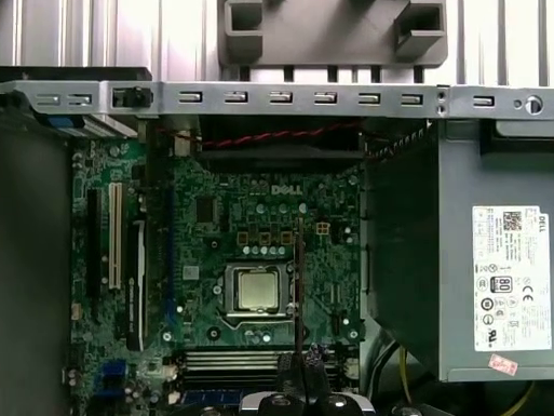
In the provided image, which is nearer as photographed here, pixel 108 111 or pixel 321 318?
pixel 108 111

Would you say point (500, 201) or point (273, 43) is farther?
point (273, 43)

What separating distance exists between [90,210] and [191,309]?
0.119 m

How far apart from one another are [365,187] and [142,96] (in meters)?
0.229

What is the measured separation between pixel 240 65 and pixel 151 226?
169 mm

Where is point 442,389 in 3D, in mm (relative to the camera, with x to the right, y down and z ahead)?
(148, 163, 384)

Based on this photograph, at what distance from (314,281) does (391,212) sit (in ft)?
0.318

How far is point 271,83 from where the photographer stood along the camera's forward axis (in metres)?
0.210

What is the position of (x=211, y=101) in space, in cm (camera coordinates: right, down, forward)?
(-3.2, -5.2, 20.9)

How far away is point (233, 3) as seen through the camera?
1.104ft

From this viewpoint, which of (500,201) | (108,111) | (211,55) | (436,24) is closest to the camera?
(108,111)

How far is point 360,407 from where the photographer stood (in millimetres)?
116

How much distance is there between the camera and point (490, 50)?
1.284 feet

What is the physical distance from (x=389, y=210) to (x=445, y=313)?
0.346ft

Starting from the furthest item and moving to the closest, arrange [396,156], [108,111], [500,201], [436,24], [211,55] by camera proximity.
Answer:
1. [211,55]
2. [436,24]
3. [396,156]
4. [500,201]
5. [108,111]

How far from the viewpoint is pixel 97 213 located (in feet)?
1.159

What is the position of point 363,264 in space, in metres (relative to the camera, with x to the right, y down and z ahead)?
(0.076, 0.049, 0.379)

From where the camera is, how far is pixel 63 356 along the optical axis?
13.64 inches

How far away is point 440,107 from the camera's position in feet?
0.717

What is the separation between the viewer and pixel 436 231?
0.233m

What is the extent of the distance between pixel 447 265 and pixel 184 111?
0.159m

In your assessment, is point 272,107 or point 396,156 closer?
point 272,107

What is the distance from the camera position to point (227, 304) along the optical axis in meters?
0.360
